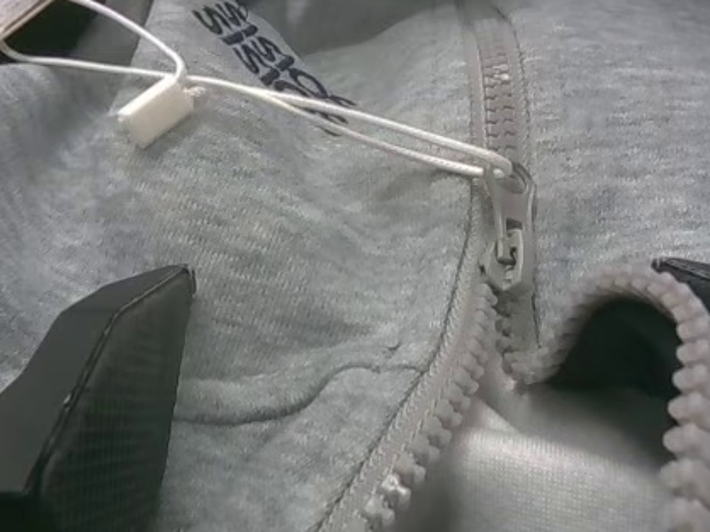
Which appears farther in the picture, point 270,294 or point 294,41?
point 294,41

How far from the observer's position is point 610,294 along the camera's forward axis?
0.094 metres

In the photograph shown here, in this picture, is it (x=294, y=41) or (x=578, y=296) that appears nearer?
(x=578, y=296)

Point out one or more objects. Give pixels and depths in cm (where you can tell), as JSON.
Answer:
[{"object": "thin white tag string", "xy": [315, 109]}, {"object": "zipper teeth", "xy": [687, 391], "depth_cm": 6.8}]

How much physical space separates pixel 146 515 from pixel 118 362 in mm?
17

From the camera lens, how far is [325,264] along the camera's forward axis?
4.45 inches

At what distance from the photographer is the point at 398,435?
0.296ft

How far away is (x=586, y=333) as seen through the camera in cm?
9.8

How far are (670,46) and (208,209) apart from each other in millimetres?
100

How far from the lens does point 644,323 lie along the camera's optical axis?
0.092 meters

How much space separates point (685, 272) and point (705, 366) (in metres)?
0.032

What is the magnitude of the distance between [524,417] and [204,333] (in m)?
0.047

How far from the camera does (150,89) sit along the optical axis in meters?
0.118

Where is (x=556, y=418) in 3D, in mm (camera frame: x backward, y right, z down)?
(-94, 28, 21)

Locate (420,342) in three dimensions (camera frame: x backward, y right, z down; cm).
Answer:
(-10.3, 1.0, 1.2)

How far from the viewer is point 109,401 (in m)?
0.071

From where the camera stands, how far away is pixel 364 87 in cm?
16.7
